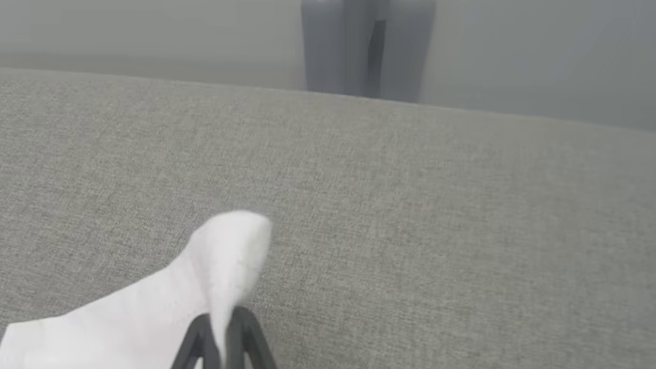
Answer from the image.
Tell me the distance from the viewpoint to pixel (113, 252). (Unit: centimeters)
16.2 cm
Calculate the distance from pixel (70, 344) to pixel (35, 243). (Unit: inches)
2.3 in
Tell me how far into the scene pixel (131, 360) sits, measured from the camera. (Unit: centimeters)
12.4 cm
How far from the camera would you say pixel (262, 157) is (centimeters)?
18.8 cm
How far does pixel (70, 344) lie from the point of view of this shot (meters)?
0.129 m
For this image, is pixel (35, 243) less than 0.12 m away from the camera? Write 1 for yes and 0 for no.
0
